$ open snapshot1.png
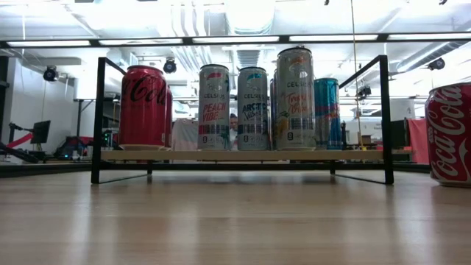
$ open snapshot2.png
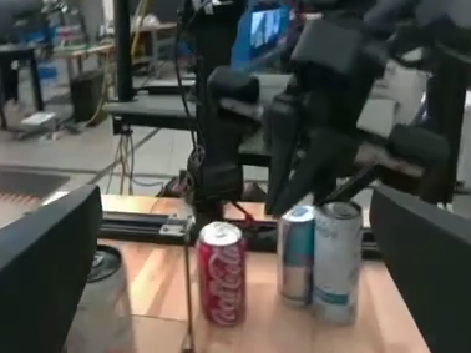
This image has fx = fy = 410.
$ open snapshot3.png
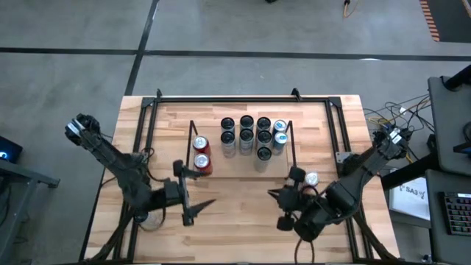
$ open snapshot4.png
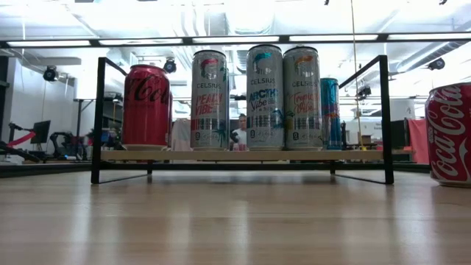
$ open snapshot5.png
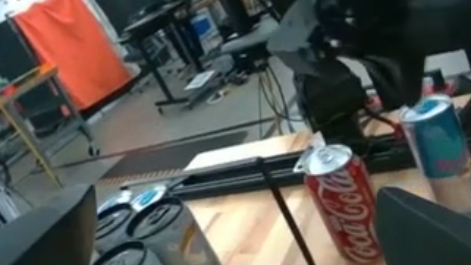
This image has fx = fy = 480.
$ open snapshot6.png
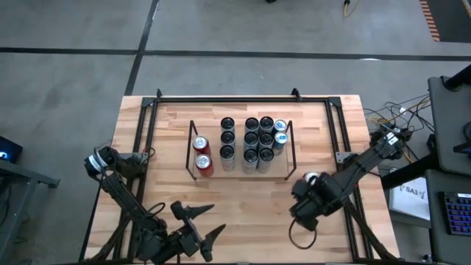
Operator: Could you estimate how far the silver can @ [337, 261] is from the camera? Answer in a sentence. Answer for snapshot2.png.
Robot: The silver can @ [337, 261] has a depth from the camera of 49.3 cm.
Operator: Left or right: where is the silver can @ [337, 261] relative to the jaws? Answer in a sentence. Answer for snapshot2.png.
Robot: To reach the silver can @ [337, 261], the hand has to go right.
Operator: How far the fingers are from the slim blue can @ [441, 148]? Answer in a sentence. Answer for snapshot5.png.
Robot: From the fingertips, the distance to the slim blue can @ [441, 148] comes to 42.3 cm.
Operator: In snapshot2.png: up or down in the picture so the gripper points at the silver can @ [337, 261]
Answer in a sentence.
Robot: Judging by the wrist camera, the tool tip reaches alignment with the silver can @ [337, 261] by moving down.
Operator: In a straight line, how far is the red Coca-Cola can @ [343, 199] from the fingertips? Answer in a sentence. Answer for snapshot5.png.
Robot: Distance from the claw tips to the red Coca-Cola can @ [343, 199] is estimated at 40.3 cm.
